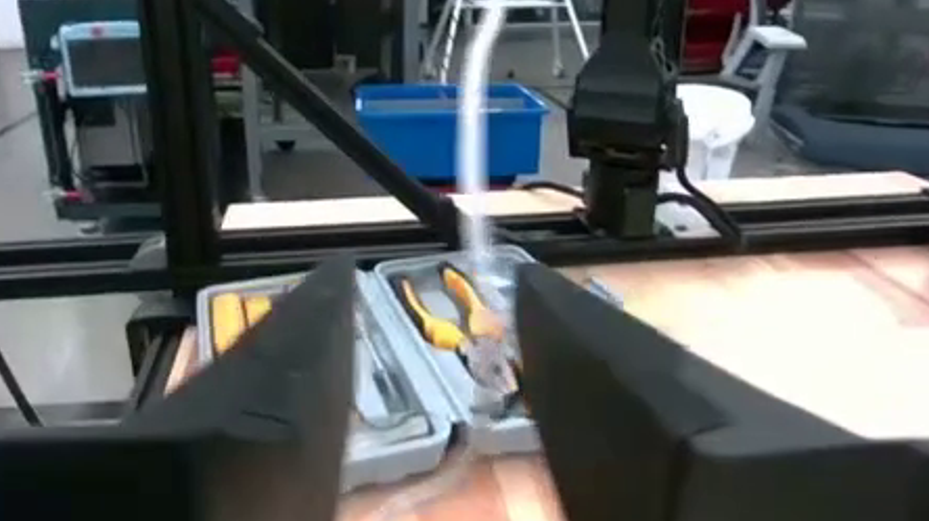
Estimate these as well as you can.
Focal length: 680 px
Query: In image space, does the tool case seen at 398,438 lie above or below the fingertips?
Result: below
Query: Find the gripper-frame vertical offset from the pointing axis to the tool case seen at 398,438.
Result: down: 187 millimetres
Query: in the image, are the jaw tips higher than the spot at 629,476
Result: yes
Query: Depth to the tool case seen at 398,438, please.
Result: 335 millimetres
